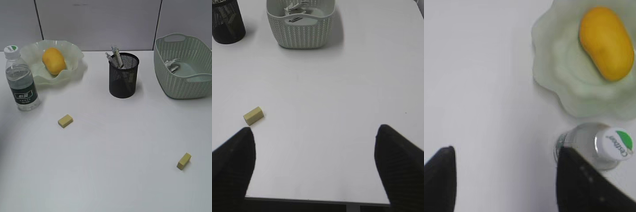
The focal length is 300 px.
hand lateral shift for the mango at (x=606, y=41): Right: 149 mm
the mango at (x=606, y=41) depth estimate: 433 mm
